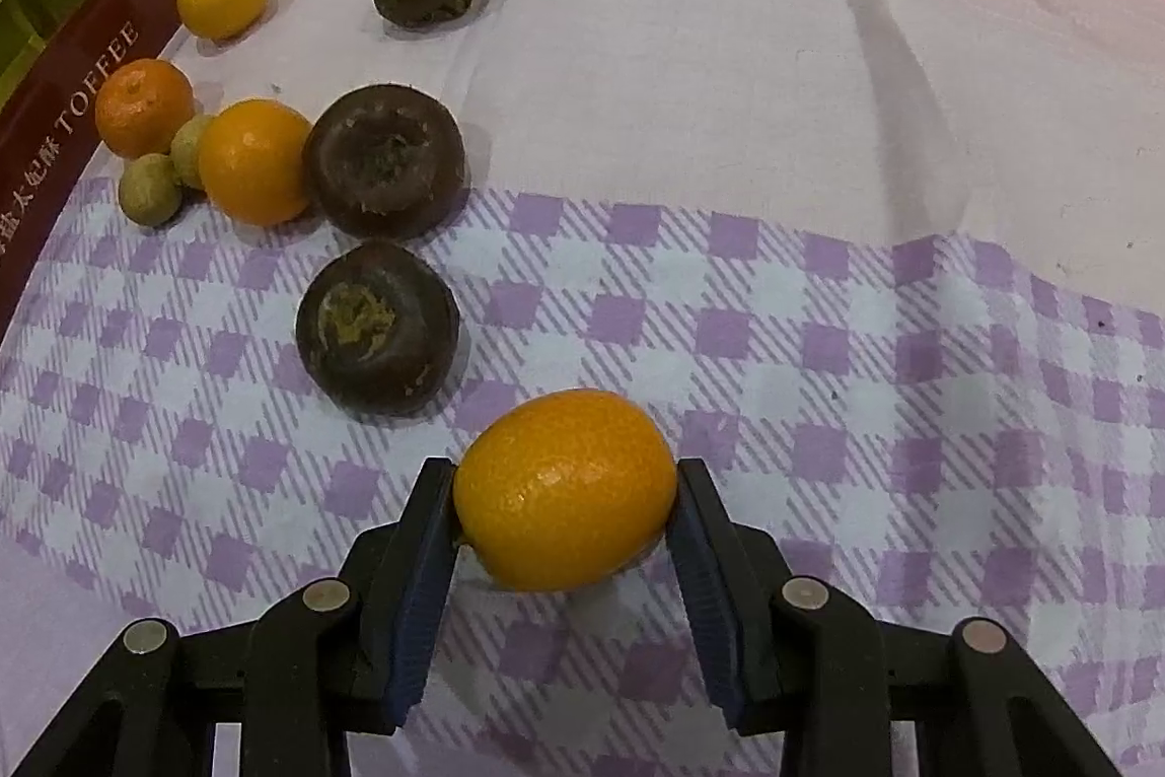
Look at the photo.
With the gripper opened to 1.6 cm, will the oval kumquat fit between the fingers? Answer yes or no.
No.
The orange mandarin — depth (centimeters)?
16.8 cm.
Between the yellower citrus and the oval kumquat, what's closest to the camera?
The oval kumquat.
